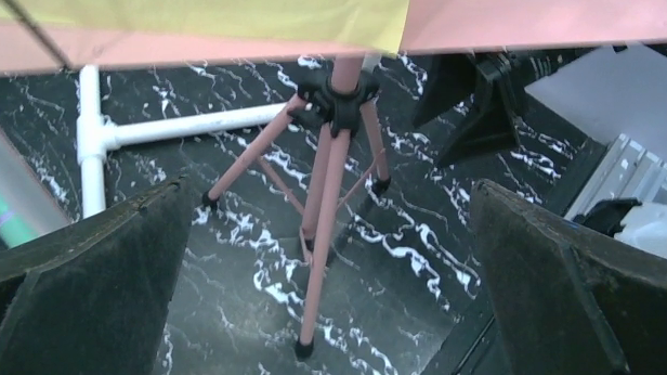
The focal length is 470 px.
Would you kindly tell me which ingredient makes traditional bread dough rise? Yeast
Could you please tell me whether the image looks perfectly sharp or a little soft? A little soft
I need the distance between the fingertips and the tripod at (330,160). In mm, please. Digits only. 212
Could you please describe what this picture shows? A tripod with pinkish legs and black joints stands on a dark, white-veined marble-patterned surface, with white pipes to the left and dark gripper fingers at the lower edges.
